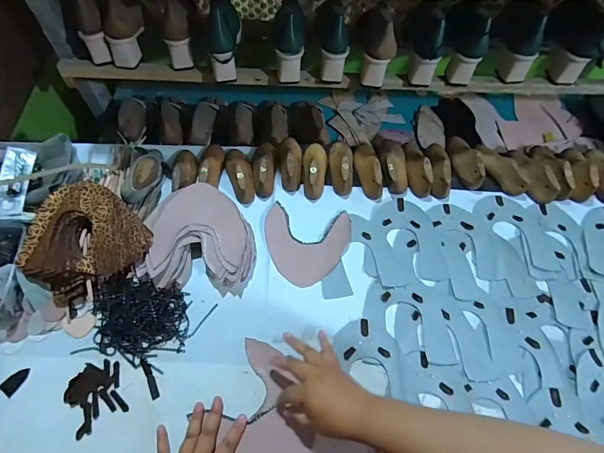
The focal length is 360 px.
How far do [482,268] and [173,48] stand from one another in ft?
2.450

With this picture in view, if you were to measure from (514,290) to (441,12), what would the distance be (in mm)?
537

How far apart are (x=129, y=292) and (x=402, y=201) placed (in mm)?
545

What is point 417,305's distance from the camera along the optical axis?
25.01 inches

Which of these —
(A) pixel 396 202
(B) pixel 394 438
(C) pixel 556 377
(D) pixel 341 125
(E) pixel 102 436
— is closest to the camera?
(B) pixel 394 438

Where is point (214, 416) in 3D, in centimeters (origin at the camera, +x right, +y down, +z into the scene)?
(-13.0, 28.0, 51.9)

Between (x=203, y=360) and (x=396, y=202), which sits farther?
(x=396, y=202)

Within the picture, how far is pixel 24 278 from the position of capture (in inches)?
22.16

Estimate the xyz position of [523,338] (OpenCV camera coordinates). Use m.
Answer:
(0.369, 0.188, 0.616)

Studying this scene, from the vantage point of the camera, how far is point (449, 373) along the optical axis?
581 mm

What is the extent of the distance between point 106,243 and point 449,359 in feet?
1.971

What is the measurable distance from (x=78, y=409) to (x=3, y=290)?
0.221m

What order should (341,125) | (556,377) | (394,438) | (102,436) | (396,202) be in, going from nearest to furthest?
(394,438) → (102,436) → (556,377) → (396,202) → (341,125)

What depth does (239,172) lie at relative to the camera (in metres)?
0.701

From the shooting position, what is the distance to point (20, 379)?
0.540 meters

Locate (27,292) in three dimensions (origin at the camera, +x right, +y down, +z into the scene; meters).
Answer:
(-0.452, 0.109, 0.562)

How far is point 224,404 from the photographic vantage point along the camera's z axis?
54.0 cm

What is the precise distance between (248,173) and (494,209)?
511 millimetres

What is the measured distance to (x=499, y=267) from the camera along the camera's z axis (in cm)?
67.8

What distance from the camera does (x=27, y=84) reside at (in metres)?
0.902

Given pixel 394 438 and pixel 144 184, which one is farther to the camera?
pixel 144 184

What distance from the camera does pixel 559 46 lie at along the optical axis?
785 mm

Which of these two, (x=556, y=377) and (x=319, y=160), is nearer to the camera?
(x=556, y=377)
